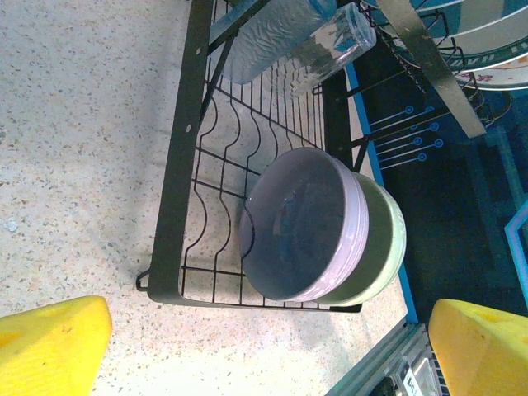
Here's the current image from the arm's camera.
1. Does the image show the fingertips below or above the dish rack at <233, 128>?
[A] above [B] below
B
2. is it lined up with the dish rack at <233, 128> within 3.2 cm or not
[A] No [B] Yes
A
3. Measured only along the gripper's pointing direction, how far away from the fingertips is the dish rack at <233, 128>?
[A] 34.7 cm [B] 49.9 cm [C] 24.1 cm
A
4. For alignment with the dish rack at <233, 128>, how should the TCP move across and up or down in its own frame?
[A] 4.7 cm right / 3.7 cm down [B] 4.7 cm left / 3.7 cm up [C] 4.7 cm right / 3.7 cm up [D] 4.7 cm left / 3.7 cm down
D
